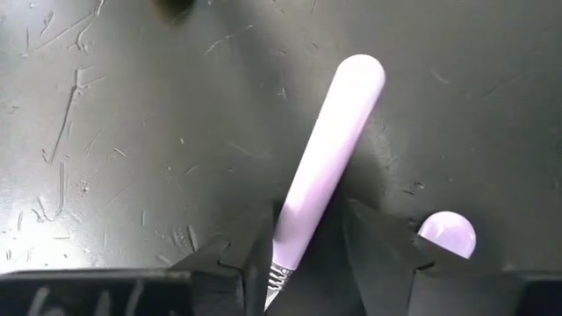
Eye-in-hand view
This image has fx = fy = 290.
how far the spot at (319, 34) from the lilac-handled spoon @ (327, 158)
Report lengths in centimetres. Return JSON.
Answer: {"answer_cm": 5.0}
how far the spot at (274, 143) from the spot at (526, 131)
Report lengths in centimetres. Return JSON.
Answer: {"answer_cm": 9.0}
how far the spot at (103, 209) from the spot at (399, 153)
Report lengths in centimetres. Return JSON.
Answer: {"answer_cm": 12.7}
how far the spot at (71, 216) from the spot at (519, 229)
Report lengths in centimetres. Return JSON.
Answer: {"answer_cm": 18.1}
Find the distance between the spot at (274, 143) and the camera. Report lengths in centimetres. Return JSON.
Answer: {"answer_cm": 11.3}
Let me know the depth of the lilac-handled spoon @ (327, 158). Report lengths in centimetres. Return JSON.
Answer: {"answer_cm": 10.2}
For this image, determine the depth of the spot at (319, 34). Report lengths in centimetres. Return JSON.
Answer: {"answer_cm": 11.2}
